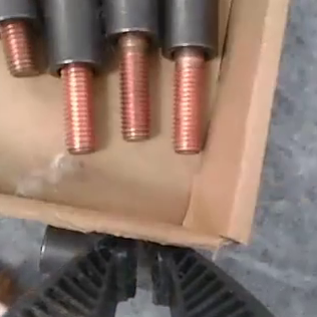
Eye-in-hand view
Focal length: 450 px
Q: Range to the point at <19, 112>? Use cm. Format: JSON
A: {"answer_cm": 15.1}
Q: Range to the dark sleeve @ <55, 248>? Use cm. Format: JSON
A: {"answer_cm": 13.1}
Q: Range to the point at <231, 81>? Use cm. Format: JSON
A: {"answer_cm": 14.1}
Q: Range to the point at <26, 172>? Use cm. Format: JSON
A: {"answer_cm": 14.8}
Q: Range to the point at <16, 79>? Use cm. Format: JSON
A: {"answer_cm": 15.2}
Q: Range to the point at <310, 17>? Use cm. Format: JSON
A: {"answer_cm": 16.7}
